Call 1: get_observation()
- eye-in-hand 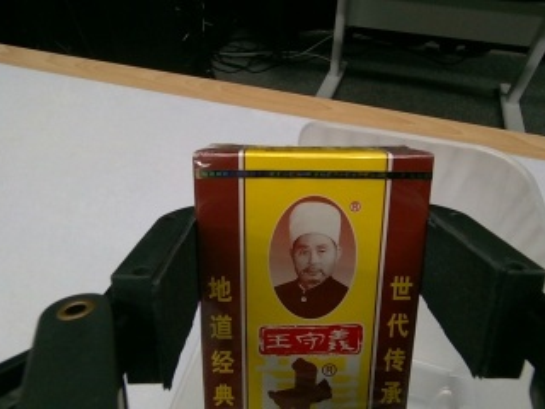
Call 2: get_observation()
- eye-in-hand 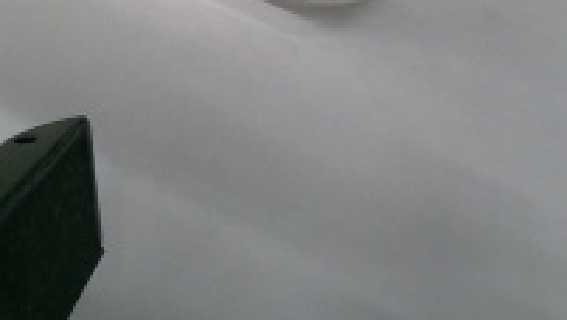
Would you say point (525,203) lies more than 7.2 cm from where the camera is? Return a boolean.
True
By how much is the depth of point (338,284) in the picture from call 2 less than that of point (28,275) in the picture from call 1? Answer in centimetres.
12.9
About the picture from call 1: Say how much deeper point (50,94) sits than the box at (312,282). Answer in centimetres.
32.0
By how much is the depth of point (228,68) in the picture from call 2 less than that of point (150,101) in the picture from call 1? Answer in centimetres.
25.8
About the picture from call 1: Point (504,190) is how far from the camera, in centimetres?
20.0
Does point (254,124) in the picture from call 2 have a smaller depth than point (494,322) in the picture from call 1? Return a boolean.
False
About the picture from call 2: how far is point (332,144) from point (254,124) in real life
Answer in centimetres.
1.9
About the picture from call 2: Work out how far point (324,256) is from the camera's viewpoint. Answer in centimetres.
13.0
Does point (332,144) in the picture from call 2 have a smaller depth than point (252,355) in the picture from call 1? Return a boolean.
False
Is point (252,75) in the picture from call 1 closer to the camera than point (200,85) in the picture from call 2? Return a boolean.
False
